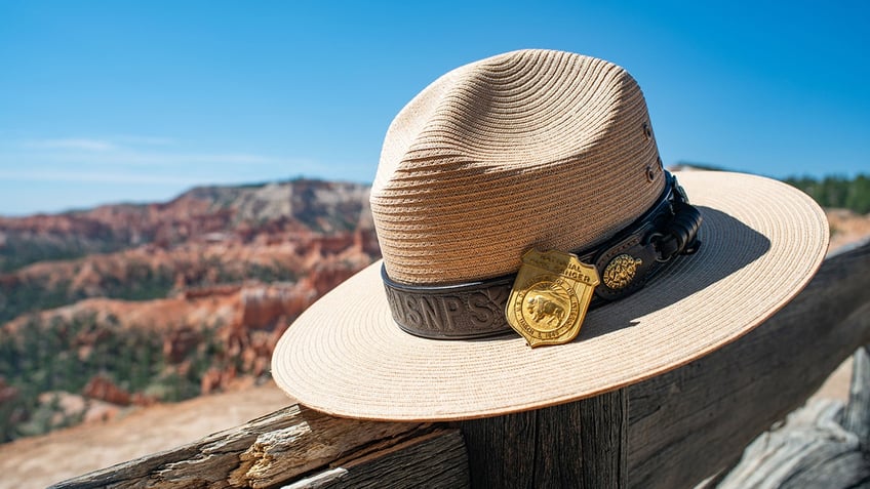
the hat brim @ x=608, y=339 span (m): 0.354
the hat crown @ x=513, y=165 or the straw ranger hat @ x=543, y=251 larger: straw ranger hat
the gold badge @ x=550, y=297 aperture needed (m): 0.061
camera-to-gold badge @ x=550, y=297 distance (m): 0.394
